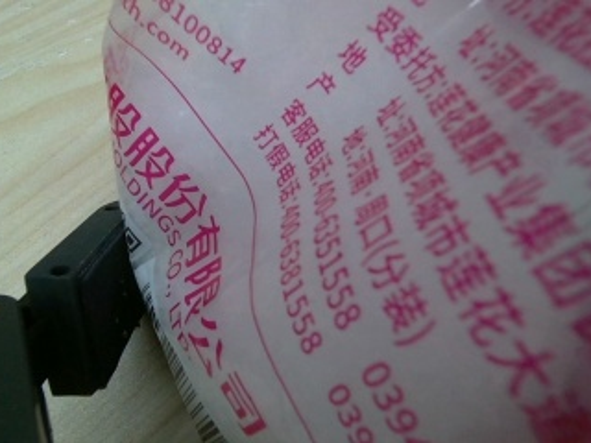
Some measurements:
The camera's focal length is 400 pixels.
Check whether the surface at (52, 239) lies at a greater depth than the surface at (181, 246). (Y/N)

Y

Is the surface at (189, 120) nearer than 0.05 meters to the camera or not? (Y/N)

N

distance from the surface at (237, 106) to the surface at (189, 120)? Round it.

around 0.01 meters

